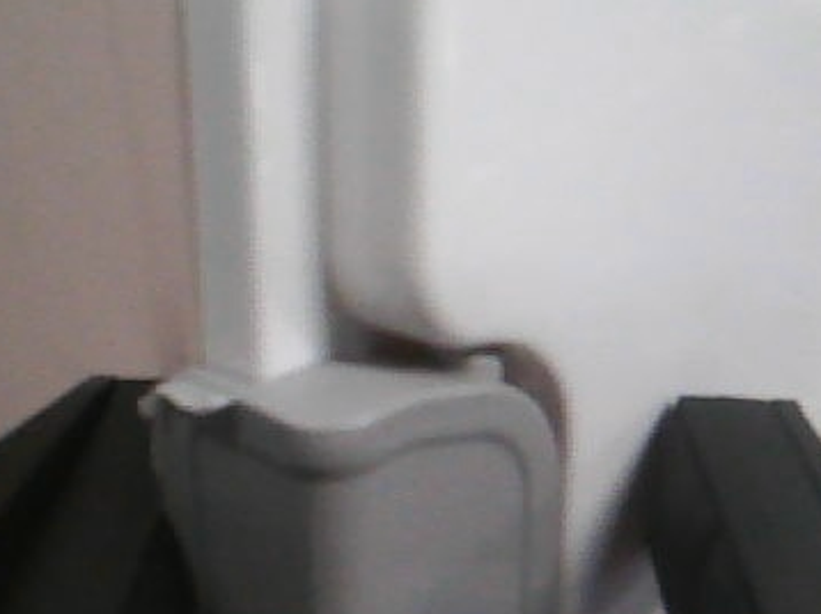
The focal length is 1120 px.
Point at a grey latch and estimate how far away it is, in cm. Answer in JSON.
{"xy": [358, 571], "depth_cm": 8.5}
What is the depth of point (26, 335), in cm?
11.8
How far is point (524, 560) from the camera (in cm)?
9.9
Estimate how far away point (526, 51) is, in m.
0.088
